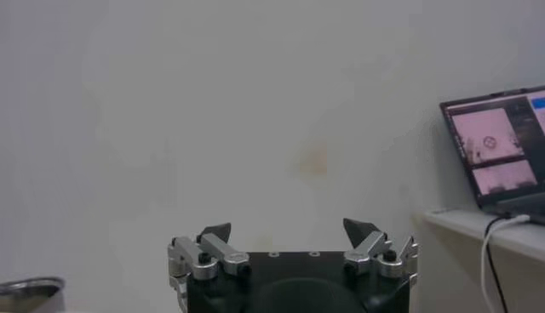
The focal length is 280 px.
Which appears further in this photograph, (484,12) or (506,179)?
(484,12)

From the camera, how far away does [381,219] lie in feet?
2.173

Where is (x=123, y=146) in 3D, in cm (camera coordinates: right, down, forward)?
(-33.0, -3.3, 61.1)

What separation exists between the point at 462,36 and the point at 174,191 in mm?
784

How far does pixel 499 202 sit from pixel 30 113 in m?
1.010

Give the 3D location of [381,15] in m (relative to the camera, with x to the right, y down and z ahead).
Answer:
(0.253, -0.347, 0.662)

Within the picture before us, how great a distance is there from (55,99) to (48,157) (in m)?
0.128

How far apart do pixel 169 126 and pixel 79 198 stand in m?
0.255

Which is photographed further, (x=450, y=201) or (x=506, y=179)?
(x=450, y=201)

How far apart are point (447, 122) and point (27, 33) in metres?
0.940

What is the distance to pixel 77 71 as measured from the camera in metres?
0.599

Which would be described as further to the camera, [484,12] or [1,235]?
[484,12]

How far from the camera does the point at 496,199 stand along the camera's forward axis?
57.5cm

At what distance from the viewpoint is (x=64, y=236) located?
617 mm

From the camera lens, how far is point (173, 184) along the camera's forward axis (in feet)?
2.040

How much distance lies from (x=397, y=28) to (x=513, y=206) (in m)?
0.459

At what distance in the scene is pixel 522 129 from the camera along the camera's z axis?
63.3 centimetres

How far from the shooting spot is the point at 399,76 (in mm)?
667

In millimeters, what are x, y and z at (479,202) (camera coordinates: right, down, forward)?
(421, 85, 573)

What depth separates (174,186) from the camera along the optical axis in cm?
62.2

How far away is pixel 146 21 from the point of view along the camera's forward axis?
23.90 inches
